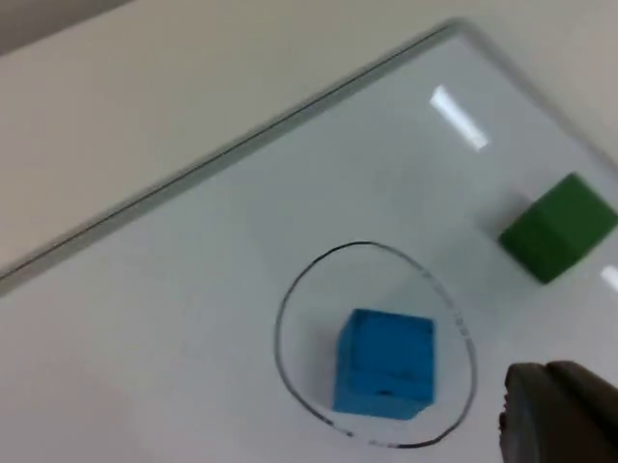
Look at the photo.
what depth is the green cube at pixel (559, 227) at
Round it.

40 cm

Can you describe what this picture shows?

A blue cube sits inside a thin dark circle on a white surface, with a green cube nearby and part of a black object at the lower right edge.

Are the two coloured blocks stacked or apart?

Apart

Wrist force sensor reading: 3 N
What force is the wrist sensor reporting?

The wrist sensor is reporting a force of 3 N.

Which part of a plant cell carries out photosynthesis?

The chloroplast

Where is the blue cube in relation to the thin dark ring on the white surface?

The blue cube is inside the ring.

